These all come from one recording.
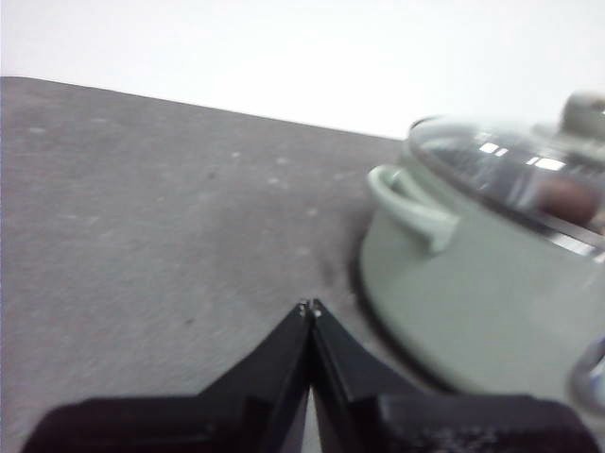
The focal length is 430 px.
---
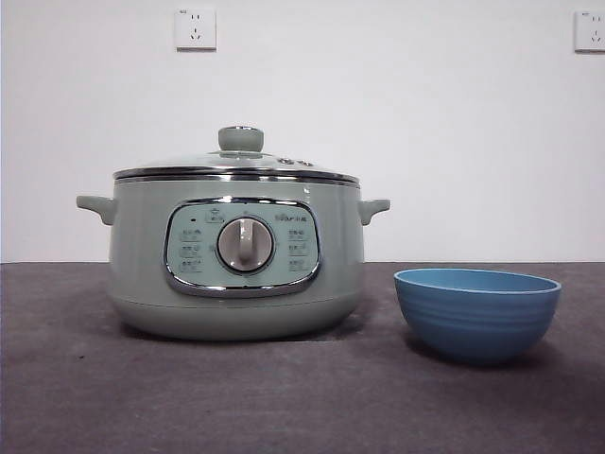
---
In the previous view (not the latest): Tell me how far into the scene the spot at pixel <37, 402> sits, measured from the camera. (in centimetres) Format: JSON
{"value_cm": 23.4}
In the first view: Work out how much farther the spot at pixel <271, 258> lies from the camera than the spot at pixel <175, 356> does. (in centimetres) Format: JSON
{"value_cm": 11.8}
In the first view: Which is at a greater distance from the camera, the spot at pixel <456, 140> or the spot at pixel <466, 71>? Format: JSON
{"value": "spot at pixel <466, 71>"}
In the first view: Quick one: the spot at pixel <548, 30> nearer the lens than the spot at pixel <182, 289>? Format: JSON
{"value": false}
